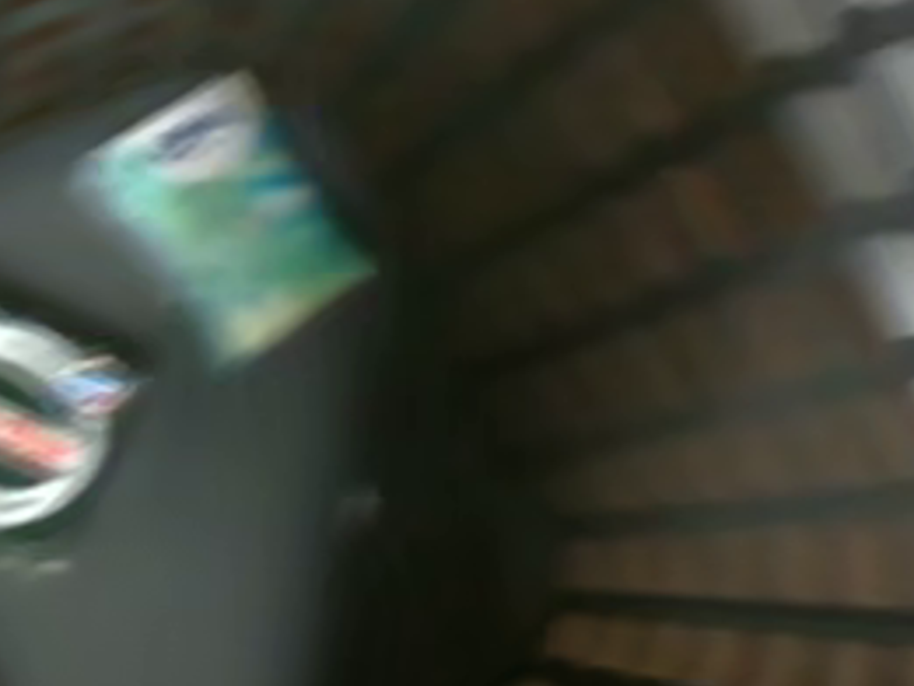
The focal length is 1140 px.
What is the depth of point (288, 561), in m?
0.388
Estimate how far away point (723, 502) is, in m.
0.308
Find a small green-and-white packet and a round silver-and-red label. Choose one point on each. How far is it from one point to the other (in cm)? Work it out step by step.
Small green-and-white packet: pixel (218, 215), depth ≈ 37.2 cm
Round silver-and-red label: pixel (1, 428), depth ≈ 34.2 cm
Difference across the image ≈ 9.2 cm
Depth difference = 37.2 - 34.2 = 3.0 cm
Total distance = sqrt(difference across the image^2 + depth difference^2) = sqrt(9.2^2 + 3.0^2) = 9.7 cm
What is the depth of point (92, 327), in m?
0.361
